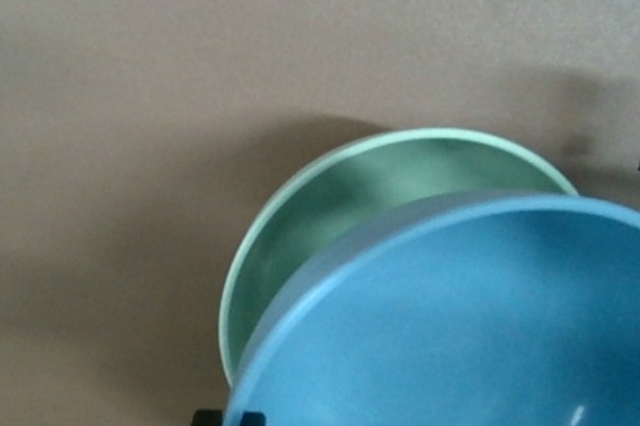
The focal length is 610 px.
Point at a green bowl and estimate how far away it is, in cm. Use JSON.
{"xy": [287, 240], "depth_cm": 22.2}
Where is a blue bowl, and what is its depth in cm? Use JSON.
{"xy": [519, 366], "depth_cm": 18.5}
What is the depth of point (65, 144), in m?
0.231
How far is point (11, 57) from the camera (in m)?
0.219
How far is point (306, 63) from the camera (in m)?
0.228
